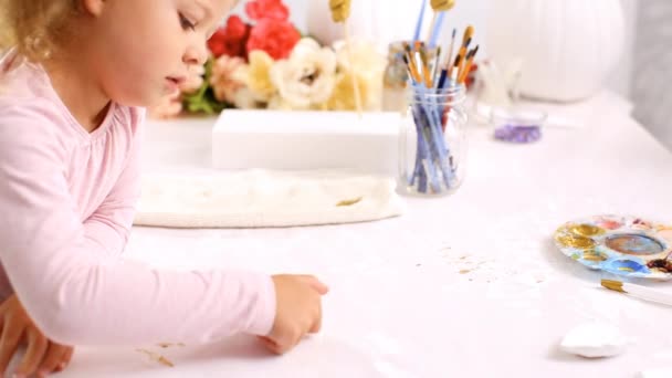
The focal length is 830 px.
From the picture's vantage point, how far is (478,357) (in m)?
0.63

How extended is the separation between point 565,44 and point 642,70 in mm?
507

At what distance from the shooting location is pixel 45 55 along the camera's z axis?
2.06ft

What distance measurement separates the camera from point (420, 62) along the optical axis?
3.26 ft

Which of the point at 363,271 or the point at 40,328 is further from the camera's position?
the point at 363,271

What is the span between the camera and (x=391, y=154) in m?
1.06

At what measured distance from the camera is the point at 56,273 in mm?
565

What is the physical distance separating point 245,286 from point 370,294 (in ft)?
0.50

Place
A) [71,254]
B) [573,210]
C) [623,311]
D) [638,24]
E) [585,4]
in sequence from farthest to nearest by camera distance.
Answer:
[638,24], [585,4], [573,210], [623,311], [71,254]

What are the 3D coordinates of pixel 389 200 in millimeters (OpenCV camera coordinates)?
(60, 13, 937)

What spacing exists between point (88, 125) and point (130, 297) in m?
0.18

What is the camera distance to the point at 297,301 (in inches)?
25.4

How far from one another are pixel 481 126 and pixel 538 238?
46cm

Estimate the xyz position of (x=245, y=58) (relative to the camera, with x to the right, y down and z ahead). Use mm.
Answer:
(-143, -208, 1321)

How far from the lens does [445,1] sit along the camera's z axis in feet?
3.18

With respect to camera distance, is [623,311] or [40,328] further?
[623,311]

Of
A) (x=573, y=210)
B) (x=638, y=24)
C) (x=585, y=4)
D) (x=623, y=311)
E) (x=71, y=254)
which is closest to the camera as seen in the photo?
(x=71, y=254)

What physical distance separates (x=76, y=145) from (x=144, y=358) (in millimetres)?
173

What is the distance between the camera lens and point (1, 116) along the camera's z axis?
0.58m

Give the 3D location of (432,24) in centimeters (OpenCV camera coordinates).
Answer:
(12, -21, 107)

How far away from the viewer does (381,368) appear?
24.1 inches

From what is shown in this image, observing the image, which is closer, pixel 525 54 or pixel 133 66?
pixel 133 66

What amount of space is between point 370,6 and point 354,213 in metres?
0.56
